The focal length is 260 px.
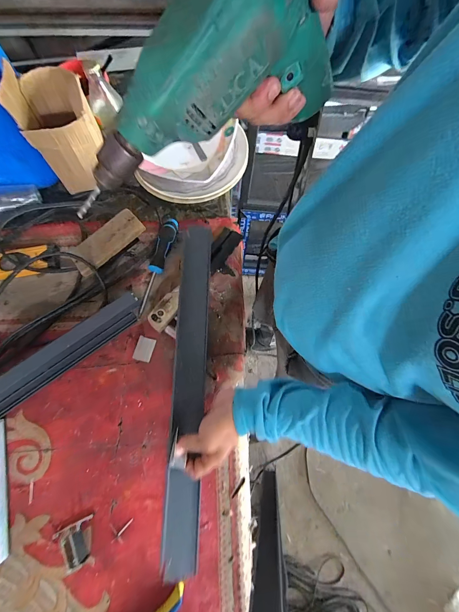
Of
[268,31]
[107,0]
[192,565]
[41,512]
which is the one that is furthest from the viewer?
[107,0]

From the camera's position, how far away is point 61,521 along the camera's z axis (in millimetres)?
393

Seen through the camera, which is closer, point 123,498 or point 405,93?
point 405,93

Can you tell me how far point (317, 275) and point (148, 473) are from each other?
1.294 ft

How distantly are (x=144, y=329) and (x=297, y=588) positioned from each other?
1199 mm

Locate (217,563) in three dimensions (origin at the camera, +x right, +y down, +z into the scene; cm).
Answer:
(-1.8, 37.7, 38.2)

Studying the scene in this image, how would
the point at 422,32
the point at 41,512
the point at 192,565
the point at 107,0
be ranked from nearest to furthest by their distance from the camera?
the point at 422,32 → the point at 192,565 → the point at 41,512 → the point at 107,0

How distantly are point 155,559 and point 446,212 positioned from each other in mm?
526

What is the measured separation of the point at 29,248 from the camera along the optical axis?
0.516 meters

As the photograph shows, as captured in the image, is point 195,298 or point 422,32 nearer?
point 422,32

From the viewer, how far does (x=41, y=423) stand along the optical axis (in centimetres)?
43.4

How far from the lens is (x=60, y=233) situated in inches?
21.55

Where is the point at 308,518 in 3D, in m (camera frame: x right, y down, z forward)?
(0.323, 0.872, 1.076)

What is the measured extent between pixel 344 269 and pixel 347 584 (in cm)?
138.2

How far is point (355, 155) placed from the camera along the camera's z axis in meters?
0.211

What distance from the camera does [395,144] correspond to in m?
0.179

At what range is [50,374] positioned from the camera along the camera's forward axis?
1.483ft

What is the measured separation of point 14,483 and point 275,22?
2.088 ft

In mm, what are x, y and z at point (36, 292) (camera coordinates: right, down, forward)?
(-376, -25, 511)

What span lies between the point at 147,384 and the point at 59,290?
25.6 centimetres

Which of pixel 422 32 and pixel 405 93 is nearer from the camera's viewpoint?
pixel 405 93

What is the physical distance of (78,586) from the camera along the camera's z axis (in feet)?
1.212

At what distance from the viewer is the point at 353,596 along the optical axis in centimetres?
99.4
